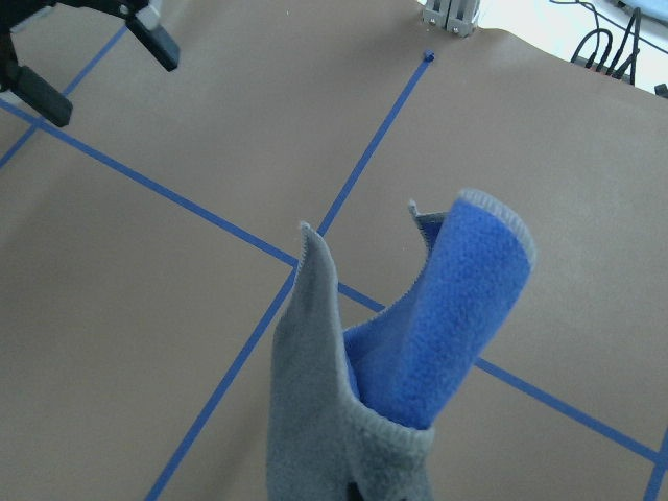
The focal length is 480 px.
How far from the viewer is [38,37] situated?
2.282ft

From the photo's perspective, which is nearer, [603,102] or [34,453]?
[34,453]

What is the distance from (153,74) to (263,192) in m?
0.25

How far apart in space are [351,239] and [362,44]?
299 mm

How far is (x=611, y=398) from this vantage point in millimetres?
477

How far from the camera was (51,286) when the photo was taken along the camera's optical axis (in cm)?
54.0

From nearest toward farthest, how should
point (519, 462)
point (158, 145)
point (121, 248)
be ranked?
point (519, 462), point (121, 248), point (158, 145)

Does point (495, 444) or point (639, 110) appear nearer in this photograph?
point (495, 444)

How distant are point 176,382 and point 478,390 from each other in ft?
1.00

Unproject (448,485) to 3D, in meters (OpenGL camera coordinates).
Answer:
(0.105, -0.221, -0.449)

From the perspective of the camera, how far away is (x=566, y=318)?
1.673 feet

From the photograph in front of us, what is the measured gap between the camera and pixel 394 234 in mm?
555

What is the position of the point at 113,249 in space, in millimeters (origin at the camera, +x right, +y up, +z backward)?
(-256, -1, -556)

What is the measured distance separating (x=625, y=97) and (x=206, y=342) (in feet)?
1.98

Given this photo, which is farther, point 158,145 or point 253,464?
point 158,145

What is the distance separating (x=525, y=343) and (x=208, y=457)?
0.34 metres

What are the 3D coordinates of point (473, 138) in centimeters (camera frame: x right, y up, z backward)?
(17.3, 13.9, -60.5)

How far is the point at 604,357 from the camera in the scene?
0.49 m

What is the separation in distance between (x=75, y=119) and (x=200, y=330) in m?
0.34

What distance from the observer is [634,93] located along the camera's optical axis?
62.7 centimetres

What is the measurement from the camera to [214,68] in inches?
26.09

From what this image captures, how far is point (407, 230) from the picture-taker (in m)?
0.56

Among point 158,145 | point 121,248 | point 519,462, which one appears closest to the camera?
point 519,462
